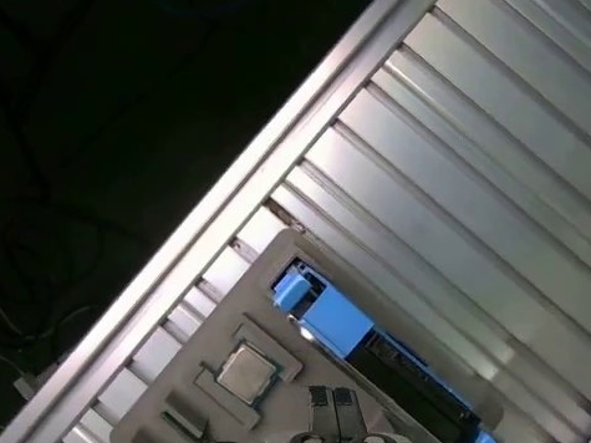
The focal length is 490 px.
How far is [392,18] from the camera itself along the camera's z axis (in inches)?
15.10

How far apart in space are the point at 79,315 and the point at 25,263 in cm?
18.3

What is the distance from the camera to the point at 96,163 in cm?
120.0

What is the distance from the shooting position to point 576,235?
381 mm

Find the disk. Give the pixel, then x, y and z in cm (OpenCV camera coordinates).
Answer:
(377, 355), at (3.6, 5.9, 21.9)

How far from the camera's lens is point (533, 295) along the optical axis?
37.9 cm

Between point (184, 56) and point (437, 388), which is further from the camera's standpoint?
point (184, 56)

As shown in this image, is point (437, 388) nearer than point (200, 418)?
Yes

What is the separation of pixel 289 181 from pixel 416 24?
0.16 m

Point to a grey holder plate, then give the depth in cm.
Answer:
(210, 344), 36.1 cm

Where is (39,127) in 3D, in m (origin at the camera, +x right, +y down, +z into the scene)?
(-0.628, -0.230, 1.196)

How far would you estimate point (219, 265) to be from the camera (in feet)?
1.22

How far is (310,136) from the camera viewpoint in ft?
1.24

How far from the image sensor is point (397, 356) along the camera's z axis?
220 mm

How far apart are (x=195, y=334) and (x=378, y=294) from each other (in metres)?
0.14

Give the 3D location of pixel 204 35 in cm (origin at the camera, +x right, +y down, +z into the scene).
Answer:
(-22.7, -46.4, 122.2)

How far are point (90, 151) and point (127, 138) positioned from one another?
0.10 meters

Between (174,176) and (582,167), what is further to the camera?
(174,176)

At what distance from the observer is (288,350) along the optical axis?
0.36 m
